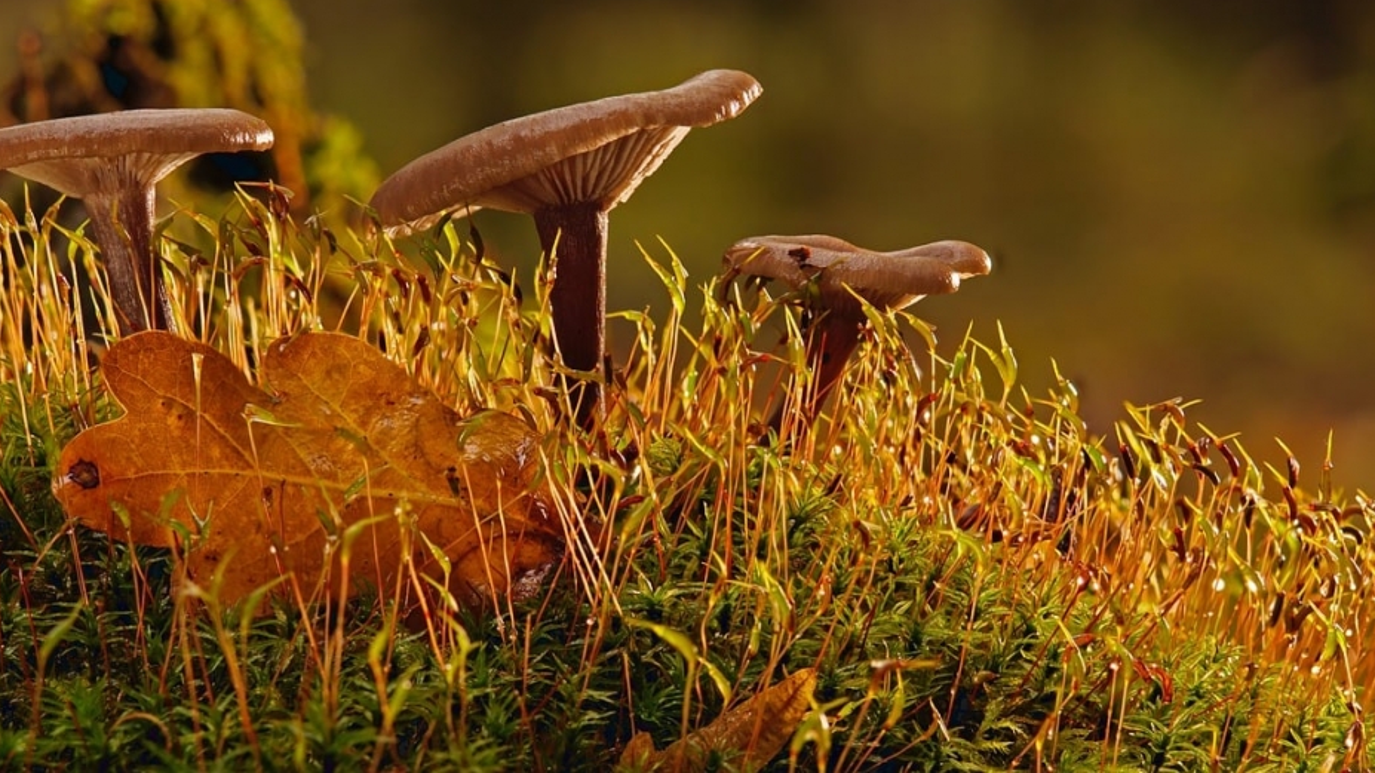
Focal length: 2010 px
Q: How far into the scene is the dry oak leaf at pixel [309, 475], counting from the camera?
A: ~10.4 inches.
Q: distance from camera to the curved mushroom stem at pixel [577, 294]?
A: ~11.7 inches.
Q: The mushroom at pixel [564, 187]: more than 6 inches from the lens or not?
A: Yes.
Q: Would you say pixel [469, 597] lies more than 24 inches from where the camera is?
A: No.
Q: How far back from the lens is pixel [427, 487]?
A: ~10.5 inches.
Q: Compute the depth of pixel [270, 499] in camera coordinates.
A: ~10.4 inches.
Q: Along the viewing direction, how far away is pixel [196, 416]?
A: ~10.4 inches.
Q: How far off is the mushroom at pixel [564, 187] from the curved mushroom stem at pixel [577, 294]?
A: ~0.6 inches.
